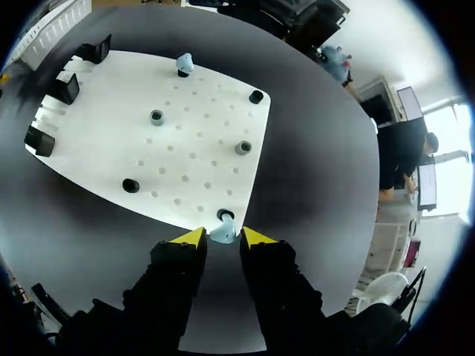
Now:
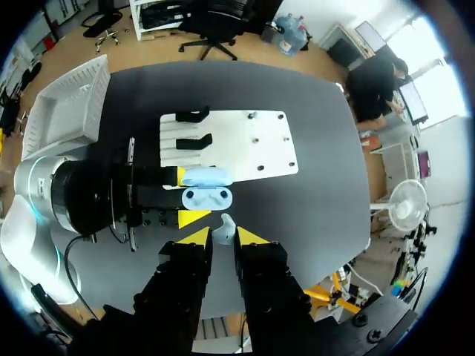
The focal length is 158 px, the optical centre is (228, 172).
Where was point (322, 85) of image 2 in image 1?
[355, 109]
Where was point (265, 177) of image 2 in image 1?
[139, 212]
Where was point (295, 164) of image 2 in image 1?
[236, 217]
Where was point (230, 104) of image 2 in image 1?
[168, 52]
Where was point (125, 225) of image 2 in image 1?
moved
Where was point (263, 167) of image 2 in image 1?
[132, 185]
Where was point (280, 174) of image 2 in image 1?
[181, 225]
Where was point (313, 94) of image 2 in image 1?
[339, 109]
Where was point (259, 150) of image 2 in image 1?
[155, 143]
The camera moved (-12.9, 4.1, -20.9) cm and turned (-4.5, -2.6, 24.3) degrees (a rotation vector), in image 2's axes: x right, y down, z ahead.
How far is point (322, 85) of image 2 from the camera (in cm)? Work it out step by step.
In image 1: (355, 109)
Lens distortion: too large to triangulate
Depth ≈ 43.8 cm
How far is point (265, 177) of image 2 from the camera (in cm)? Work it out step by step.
In image 1: (139, 212)
Lens distortion: too large to triangulate
Depth ≈ 33.0 cm
